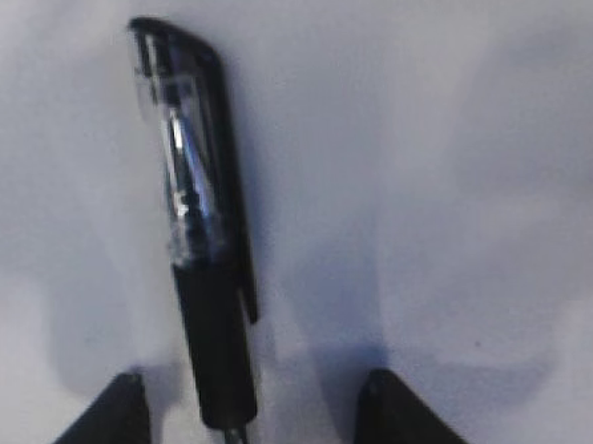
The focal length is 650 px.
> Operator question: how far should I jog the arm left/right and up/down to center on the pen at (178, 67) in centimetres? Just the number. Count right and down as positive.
-1.1, -5.8
